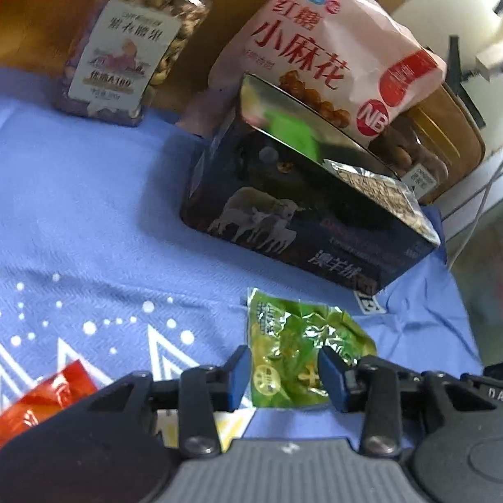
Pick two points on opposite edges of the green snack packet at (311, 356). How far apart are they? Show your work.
Real span ~ 6.5 cm
Opposite edges: (311, 303), (312, 405)
Apparent span = sqrt((312 - 311)**2 + (405 - 303)**2) = 102 px
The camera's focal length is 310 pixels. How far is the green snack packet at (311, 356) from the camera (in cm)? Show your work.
Depth = focal length * real span / apparent span = 310 * 6.5 / 102 = 19.8 cm
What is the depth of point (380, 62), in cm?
24.8
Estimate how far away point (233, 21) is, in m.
0.219
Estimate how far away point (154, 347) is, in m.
0.132
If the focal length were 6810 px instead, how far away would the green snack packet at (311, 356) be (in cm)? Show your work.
Depth = focal length * real span / apparent span = 6810 * 6.5 / 102 = 434.0 cm
